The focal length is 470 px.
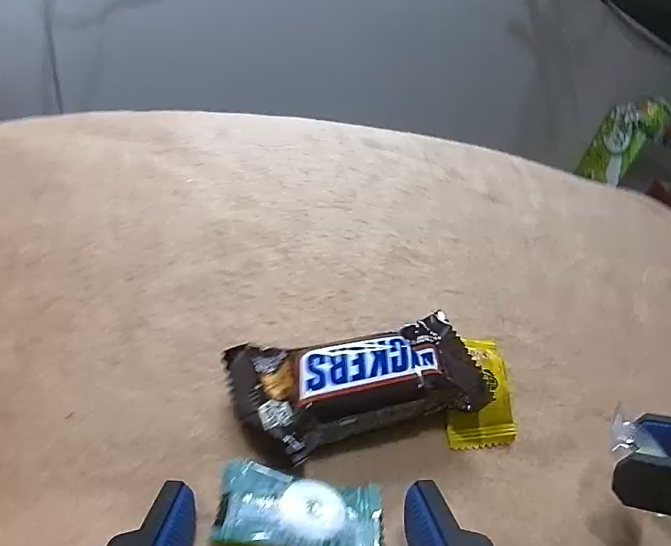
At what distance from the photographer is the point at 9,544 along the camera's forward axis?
0.086 meters

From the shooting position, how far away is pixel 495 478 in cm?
14.2

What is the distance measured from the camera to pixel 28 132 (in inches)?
8.88

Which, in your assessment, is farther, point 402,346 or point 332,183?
point 332,183

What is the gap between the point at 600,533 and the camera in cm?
13.4

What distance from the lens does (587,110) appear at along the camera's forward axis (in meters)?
0.809

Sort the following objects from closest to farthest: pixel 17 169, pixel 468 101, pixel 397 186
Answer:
pixel 17 169 < pixel 397 186 < pixel 468 101

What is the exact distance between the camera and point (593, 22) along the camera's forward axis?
0.671 meters

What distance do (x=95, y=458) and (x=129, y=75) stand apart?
2.120 feet

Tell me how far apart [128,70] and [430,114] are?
1.581ft

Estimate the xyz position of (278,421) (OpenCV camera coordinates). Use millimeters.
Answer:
(-16, 41, 127)

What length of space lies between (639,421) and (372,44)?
65.9 centimetres

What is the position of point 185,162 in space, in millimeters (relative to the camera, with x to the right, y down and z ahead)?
(-74, -59, 228)

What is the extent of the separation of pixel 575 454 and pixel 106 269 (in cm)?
19.5

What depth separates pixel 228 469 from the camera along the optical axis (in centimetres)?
12.0

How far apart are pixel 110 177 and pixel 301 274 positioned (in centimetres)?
10.7

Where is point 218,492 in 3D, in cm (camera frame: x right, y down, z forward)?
(-3.2, 5.9, 11.6)

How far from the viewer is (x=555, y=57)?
0.719 meters

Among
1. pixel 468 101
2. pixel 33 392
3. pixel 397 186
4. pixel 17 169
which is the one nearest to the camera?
pixel 33 392

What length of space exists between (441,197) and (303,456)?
18.3 cm

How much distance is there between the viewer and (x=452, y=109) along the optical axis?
768mm

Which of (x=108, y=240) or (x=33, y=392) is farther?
(x=108, y=240)

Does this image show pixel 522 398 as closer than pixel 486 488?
No
